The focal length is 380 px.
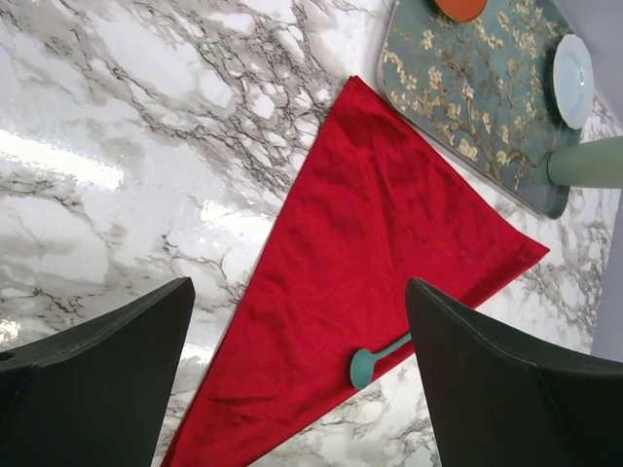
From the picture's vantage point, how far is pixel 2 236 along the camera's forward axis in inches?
9.83

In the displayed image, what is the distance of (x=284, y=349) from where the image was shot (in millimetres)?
371

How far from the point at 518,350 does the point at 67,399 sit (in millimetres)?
91

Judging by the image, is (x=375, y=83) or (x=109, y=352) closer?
(x=109, y=352)

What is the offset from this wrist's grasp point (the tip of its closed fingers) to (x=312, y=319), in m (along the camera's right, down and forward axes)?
(0.005, 0.064, 0.237)

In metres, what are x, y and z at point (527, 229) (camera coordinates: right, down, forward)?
(0.340, -0.015, 0.604)

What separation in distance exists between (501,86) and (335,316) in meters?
0.406

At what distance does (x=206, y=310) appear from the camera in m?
0.328

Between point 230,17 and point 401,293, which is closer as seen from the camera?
point 230,17

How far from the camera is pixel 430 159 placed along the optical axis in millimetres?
467

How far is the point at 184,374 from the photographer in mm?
321

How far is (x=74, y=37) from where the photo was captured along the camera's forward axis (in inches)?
10.44

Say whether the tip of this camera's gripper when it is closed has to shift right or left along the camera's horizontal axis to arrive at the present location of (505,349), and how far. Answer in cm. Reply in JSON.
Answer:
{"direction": "right", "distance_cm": 4.6}

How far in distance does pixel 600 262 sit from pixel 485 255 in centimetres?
40.7

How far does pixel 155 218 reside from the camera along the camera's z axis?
0.301m

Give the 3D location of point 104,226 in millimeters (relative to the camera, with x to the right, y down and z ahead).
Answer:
(-156, -9, 282)

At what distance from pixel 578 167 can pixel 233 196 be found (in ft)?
1.778

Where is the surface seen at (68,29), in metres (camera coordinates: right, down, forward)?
(-0.171, -0.145, 0.263)

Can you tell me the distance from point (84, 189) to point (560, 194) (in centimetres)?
68.5

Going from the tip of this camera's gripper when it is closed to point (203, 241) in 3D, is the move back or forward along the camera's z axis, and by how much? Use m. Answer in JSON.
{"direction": "forward", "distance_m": 0.174}

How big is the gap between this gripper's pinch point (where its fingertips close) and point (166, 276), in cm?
19.6

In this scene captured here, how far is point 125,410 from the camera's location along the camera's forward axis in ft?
0.318

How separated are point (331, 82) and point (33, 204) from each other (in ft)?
0.917

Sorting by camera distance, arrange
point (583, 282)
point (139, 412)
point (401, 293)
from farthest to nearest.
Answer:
point (583, 282) > point (401, 293) > point (139, 412)

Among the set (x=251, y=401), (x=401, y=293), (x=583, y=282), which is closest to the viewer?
(x=251, y=401)

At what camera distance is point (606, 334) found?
77.3 cm

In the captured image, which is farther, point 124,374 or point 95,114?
point 95,114
